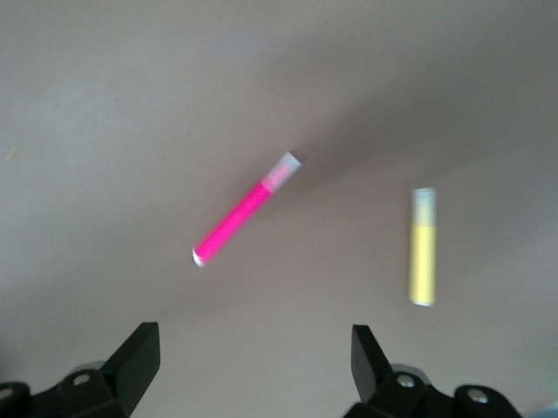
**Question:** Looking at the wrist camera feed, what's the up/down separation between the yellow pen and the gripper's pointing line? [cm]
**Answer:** Offset is 2.4 centimetres up.

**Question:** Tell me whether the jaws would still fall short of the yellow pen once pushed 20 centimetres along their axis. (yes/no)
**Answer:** No.

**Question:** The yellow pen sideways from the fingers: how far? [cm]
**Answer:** Roughly 15.1 centimetres right for the yellow pen.

